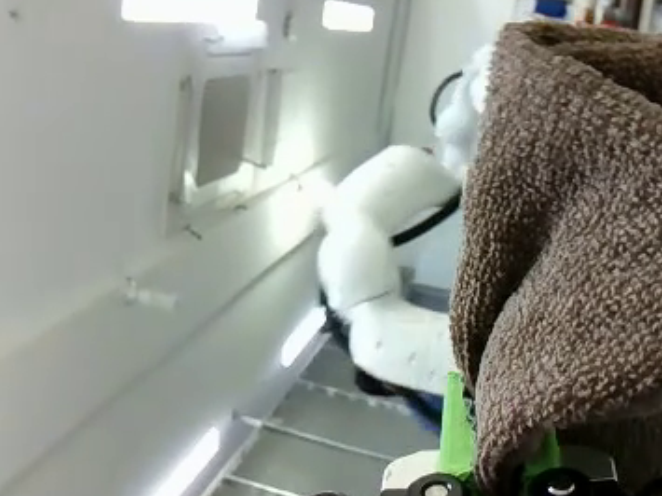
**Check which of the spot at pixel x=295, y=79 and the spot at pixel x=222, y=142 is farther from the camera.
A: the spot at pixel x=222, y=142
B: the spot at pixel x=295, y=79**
B

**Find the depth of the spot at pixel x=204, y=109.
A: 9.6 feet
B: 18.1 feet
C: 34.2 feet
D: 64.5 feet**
A

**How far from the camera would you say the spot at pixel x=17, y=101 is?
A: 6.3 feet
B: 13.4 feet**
A

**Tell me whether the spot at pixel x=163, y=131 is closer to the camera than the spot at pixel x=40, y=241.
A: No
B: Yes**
A

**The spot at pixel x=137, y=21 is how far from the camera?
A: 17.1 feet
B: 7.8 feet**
B

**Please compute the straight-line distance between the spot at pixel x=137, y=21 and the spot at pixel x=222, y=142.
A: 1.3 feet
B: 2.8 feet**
B

